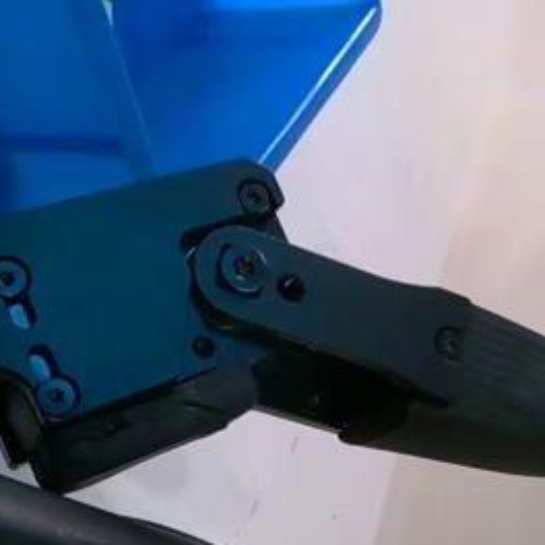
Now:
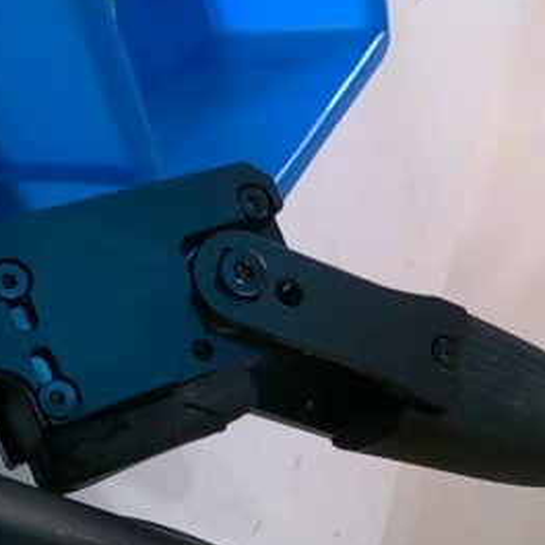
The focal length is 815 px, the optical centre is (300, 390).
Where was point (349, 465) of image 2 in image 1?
[347, 453]
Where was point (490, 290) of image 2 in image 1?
[488, 276]
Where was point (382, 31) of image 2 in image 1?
[374, 7]
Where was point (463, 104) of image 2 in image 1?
[460, 89]
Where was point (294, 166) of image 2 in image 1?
[281, 143]
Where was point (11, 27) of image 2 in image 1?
out of view
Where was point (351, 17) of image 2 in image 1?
out of view
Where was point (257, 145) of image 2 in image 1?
[248, 122]
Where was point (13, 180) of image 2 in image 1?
[2, 154]
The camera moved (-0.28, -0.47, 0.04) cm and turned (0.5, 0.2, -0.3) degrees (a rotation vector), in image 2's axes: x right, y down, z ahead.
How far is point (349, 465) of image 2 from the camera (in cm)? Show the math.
In image 1: (347, 453)
Lens distortion: small
With the camera's turn undone = (347, 453) rotated by (-0.5, -0.2, 0.3) degrees = (344, 460)
Shift in x = 344 - 349 = -5 px, too small to triangulate
Depth ≈ 52.6 cm
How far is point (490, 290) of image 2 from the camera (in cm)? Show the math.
In image 1: (488, 276)
Lens distortion: small
With the camera's turn undone = (488, 276) rotated by (-0.5, -0.2, 0.3) degrees = (485, 284)
Shift in y = 284 - 290 = -6 px, too small to triangulate
Depth ≈ 69.9 cm
